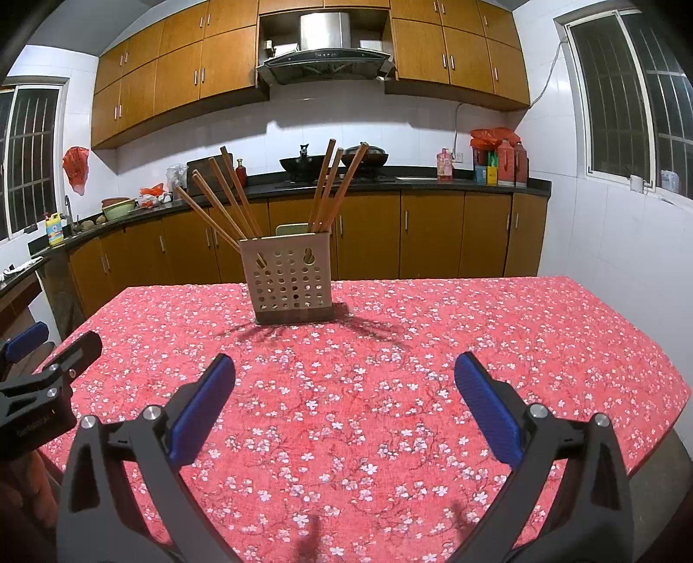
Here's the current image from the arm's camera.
How far does the camera sit from the spot at x=184, y=189? [meters] Close to 1.79 m.
Depth estimate for the spot at x=248, y=387, please. [meters] I'd say 0.28 m.
Tell me how far into the scene the spot at x=335, y=125 sits, measured from the camera. [meters] It's 1.75 m away.
what depth is the spot at x=436, y=157 at
[meters] About 1.87 m from the camera.
i need the depth for the spot at x=485, y=126
[meters] The camera is 1.75 m from the spot at x=485, y=126.
